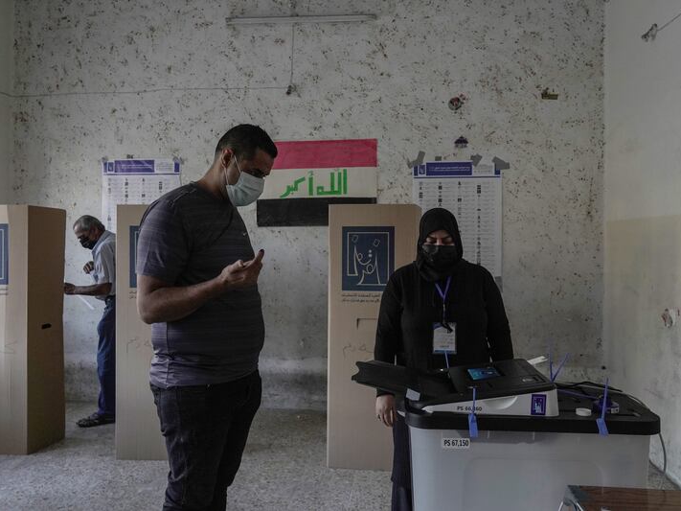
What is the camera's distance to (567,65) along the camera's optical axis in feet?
10.5

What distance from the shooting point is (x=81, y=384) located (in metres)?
3.68

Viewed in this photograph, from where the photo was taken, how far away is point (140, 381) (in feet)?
8.81

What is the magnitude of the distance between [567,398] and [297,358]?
2.44 meters

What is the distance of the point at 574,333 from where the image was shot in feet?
10.6

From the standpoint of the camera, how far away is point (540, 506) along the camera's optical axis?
3.66 ft

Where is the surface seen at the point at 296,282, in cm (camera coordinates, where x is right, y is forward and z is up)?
(-29, 347, -18)

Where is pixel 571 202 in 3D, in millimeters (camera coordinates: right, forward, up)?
(1404, 3218, 321)

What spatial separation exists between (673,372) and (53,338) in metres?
3.14

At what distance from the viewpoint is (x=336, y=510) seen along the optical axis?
221 centimetres

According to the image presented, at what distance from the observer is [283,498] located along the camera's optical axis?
90.8 inches

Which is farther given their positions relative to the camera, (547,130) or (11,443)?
(547,130)

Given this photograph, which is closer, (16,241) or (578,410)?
(578,410)

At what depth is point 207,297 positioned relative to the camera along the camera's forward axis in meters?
1.25

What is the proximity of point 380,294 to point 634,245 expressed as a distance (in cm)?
137

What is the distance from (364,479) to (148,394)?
3.80 feet

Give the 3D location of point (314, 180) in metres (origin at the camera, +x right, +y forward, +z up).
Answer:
(-0.17, 3.39, 0.48)

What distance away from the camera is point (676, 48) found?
2328mm

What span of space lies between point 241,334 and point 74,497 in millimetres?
1541

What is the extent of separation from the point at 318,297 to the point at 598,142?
1.97m

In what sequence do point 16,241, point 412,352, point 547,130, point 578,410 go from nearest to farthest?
point 578,410
point 412,352
point 16,241
point 547,130

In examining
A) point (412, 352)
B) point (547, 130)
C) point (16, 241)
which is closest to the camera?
point (412, 352)

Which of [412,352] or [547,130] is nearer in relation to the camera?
[412,352]
